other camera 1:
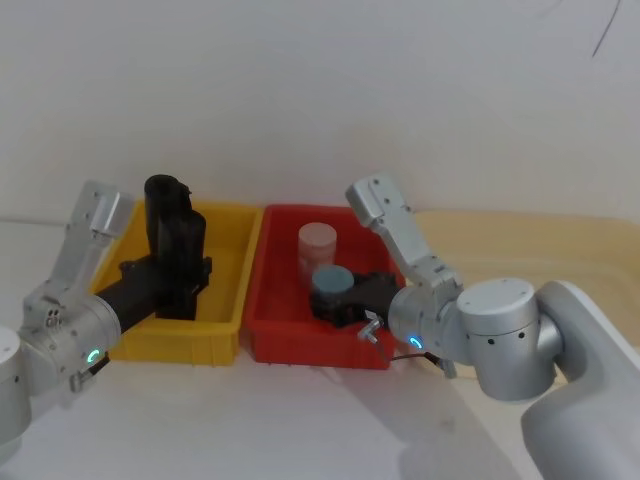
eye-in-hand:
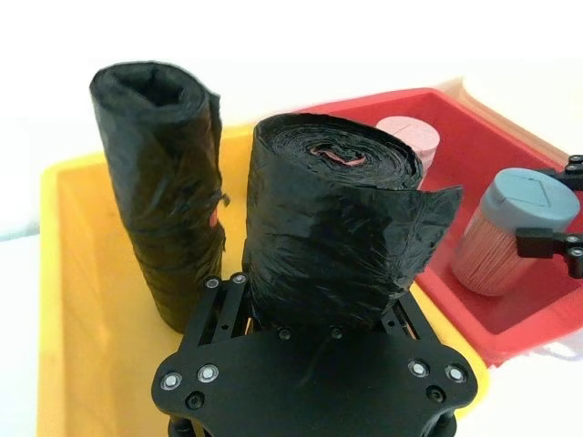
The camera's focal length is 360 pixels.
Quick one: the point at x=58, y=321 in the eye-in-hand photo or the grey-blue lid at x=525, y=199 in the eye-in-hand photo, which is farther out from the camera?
the grey-blue lid at x=525, y=199 in the eye-in-hand photo

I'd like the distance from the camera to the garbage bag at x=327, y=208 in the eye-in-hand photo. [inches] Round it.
roughly 3 in

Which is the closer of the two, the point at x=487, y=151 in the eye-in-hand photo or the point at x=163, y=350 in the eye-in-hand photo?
the point at x=163, y=350 in the eye-in-hand photo

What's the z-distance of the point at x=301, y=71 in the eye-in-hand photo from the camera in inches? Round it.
roughly 12 in

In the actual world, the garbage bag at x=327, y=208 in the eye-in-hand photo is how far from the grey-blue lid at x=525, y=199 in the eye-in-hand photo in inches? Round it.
roughly 7 in

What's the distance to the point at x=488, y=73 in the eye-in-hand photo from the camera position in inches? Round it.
roughly 17 in

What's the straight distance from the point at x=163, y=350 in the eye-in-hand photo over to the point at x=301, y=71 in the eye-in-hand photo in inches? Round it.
roughly 9 in

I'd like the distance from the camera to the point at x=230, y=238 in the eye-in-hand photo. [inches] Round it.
roughly 12 in

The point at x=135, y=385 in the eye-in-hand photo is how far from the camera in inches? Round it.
roughly 8 in

